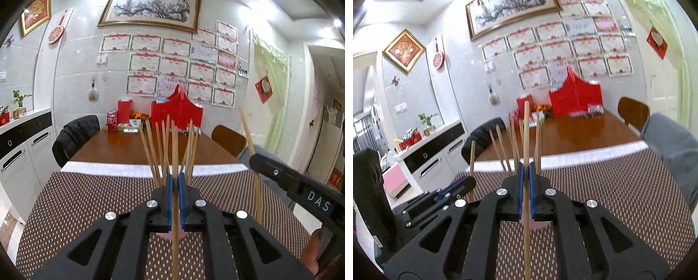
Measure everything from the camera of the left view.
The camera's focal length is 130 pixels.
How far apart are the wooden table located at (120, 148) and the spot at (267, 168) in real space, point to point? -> approx. 63.7 cm
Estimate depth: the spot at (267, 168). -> approx. 10.4 cm
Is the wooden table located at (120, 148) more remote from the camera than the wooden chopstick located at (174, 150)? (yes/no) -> yes
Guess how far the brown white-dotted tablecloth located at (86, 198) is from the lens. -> approx. 29.4 cm
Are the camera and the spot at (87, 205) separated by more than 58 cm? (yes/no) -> no
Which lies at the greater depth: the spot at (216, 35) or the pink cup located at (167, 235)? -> the spot at (216, 35)
